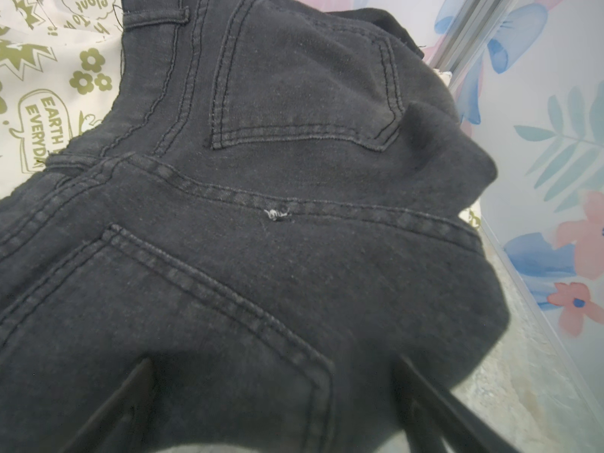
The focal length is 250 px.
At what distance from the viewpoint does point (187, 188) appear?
0.412ft

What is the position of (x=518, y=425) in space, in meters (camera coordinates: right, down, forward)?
(0.142, 0.123, 0.185)

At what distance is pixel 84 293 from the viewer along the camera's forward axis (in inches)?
3.56

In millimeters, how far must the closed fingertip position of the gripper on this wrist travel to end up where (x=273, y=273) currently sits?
34

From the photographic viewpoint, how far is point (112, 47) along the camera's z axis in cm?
19.7

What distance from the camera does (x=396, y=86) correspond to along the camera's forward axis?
7.29 inches

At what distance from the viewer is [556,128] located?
293 mm

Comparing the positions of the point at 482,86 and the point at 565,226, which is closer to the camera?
the point at 565,226

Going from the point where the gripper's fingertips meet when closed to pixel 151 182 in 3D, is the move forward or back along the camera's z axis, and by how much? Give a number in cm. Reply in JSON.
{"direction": "forward", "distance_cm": 2.8}

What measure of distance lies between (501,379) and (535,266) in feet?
0.549

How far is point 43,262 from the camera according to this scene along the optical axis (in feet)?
0.304

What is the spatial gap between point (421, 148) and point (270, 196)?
8.1 cm

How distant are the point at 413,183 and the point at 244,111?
0.327 ft

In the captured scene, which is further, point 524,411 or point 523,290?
point 523,290

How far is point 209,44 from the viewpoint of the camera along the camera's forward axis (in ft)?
0.568

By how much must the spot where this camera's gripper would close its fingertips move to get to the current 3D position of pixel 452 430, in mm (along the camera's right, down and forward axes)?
(50, -2, -24)

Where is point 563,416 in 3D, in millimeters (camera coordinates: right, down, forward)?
(178, 122, 197)

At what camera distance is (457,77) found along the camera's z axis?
1.299ft

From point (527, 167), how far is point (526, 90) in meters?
0.082

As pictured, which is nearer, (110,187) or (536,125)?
(110,187)

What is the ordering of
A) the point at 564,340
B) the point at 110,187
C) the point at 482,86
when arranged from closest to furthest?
1. the point at 110,187
2. the point at 564,340
3. the point at 482,86

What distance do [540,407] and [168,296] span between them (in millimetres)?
256

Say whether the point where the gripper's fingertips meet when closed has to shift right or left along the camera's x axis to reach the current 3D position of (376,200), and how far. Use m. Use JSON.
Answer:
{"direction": "right", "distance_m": 0.045}

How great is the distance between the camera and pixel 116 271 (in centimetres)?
9.6

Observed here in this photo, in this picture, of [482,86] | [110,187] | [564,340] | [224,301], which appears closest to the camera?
[224,301]

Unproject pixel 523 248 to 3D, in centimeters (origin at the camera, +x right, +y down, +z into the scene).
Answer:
(25.0, 2.4, 32.0)

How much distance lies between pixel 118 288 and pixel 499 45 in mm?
470
